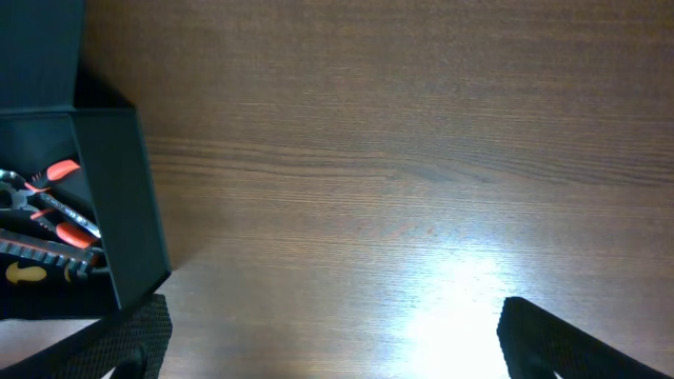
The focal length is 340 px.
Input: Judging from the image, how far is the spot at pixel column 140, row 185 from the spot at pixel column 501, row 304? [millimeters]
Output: 402 millimeters
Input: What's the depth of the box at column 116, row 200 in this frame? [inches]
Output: 11.8 inches
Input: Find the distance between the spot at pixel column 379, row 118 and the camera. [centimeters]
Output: 32.9 centimeters
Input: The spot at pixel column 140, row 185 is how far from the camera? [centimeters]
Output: 33.3 centimeters
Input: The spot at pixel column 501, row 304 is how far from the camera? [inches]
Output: 14.9 inches
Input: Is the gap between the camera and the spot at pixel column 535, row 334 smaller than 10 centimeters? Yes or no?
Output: Yes
